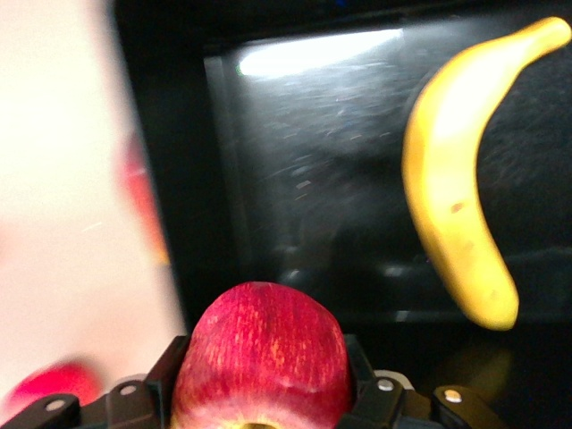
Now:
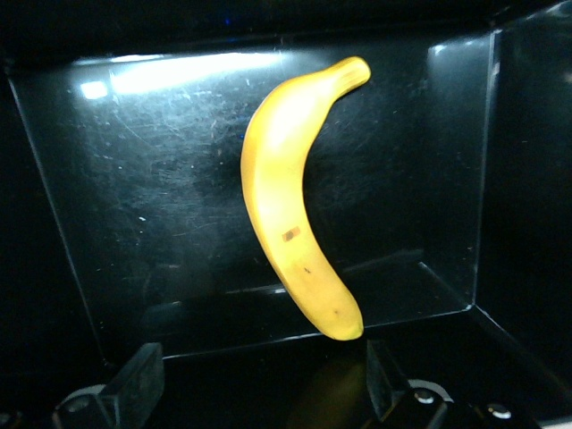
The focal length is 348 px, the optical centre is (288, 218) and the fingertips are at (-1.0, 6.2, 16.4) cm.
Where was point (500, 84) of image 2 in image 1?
out of view
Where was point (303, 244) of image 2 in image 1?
[469, 219]
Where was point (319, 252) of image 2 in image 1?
[485, 229]
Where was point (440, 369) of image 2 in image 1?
out of view
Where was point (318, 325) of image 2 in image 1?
[468, 303]
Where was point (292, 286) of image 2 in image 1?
[452, 259]
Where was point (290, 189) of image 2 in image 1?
[462, 160]
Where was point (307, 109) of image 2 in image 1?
[492, 77]
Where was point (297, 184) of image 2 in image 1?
[470, 156]
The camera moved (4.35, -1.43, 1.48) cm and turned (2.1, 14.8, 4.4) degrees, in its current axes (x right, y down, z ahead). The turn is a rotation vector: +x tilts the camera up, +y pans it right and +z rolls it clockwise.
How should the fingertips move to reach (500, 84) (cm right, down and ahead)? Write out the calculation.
In image 1: out of view, so can't triangulate
Depth by eye ~ 22.6 cm
Right of the camera ~ 14.0 cm
Down from the camera ~ -8.8 cm
Offset = (right, down, depth) - fingertips = (14.0, -8.8, 22.6) - (-1.0, 6.2, 16.4) = (15.0, -15.0, 6.2) cm
Between the fingers? no
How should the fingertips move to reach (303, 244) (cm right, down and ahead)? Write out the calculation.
In image 1: (469, 219)
Lens distortion: small
With the camera's turn undone = (469, 219) rotated by (-2.1, -14.8, -4.4) degrees = (366, 222)
Shift in x = 366 - 303 = 63 px
Pixels from centre = 366 - 288 = 78 px
Depth = (focal length * move right - pixels from centre * move ahead) / shift = (348 * 4.35 - 78 * 1.48) / 63 = (1513.8 - 115.44) / 63 = 1398.36 / 63 = 22.2 cm
Right of the camera = (x - centre x) * depth / focal length = (303 - 288) * 22.2 / 348 = 1.0 cm
Down from the camera = (y - centre y) * depth / focal length = (244 - 218) * 22.2 / 348 = 1.7 cm
Offset = (right, down, depth) - fingertips = (1.0, 1.7, 22.2) - (-1.0, 6.2, 16.4) = (2.0, -4.5, 5.8) cm
Between the fingers? no
